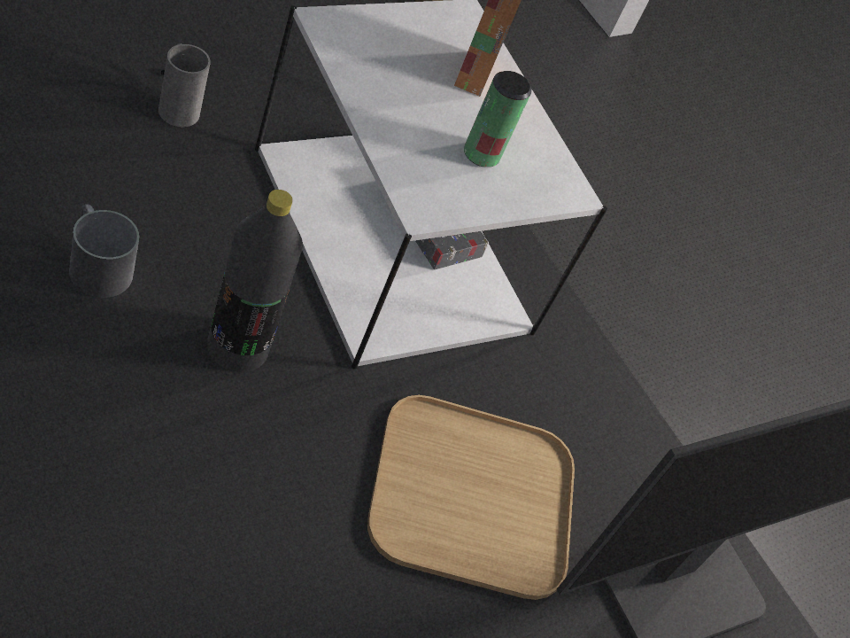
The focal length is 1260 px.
The tray at (473, 498) appears at a camera distance of 1.73 m.
The distance from the camera to the can at (497, 118) is 1.64 m.
Measured from the camera, the spot at (756, 418) is 3.06 m away.
